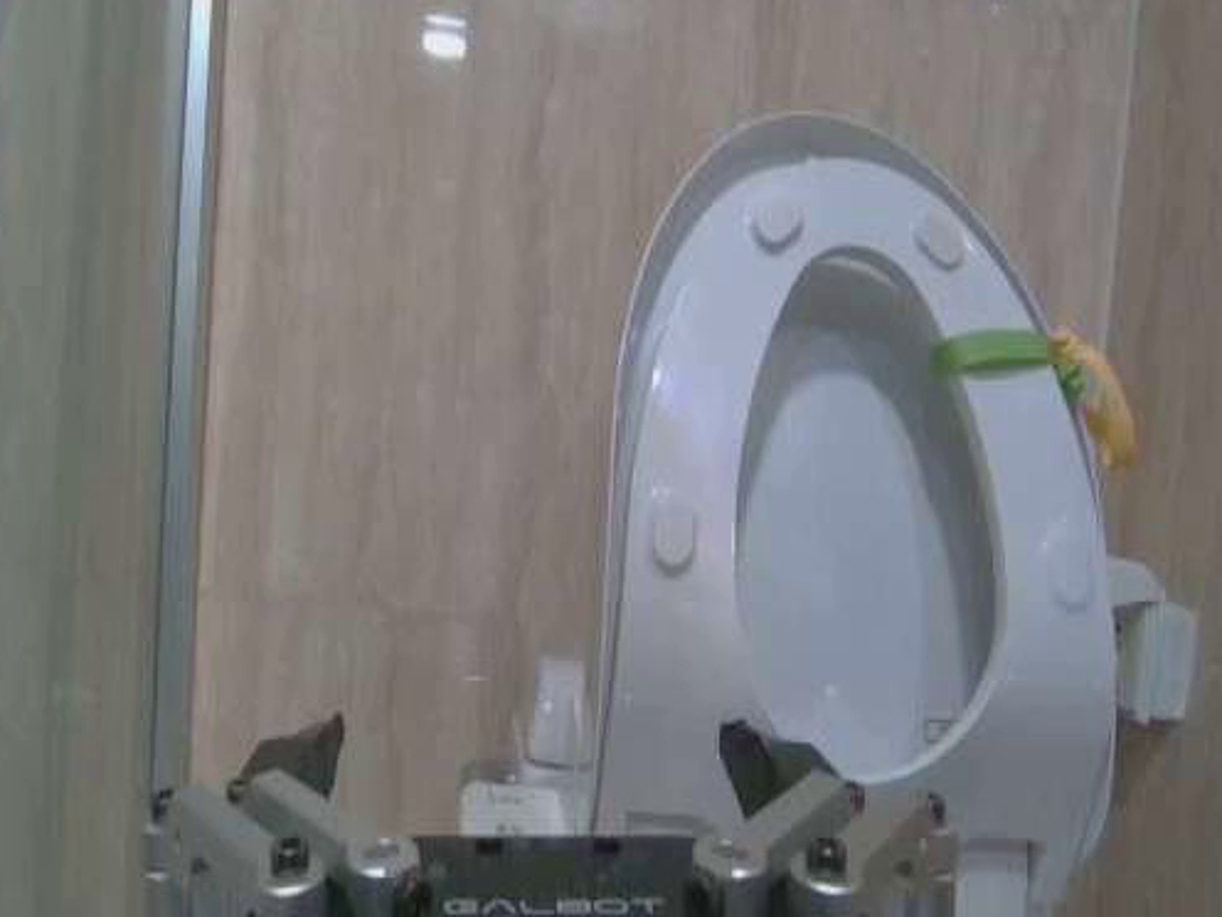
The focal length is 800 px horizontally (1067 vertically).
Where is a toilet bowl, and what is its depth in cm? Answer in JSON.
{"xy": [858, 568], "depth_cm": 65.2}
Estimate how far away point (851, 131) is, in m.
0.661
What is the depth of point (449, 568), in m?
0.906
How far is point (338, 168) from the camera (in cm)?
89.7
